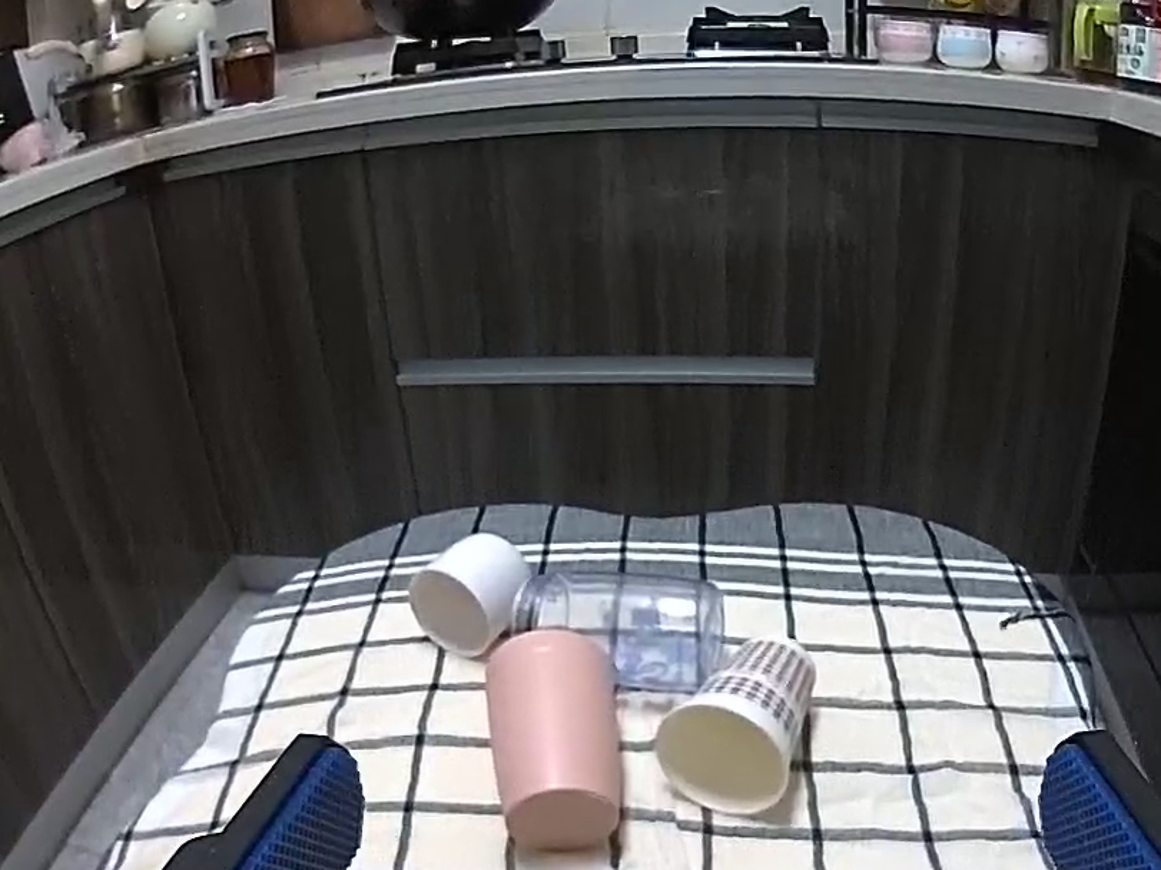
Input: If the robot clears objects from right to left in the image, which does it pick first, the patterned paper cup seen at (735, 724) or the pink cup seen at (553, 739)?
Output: the patterned paper cup
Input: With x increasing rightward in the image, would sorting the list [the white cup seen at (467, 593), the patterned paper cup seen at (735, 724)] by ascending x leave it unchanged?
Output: yes
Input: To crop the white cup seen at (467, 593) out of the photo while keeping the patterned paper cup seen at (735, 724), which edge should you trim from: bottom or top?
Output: top
